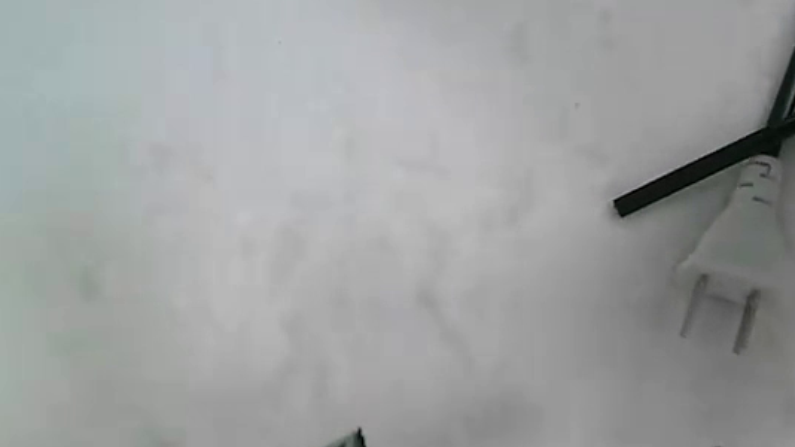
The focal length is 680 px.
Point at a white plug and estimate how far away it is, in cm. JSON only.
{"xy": [736, 264], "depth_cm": 15.0}
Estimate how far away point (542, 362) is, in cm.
15.6
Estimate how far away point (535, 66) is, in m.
0.168
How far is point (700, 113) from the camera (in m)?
0.160
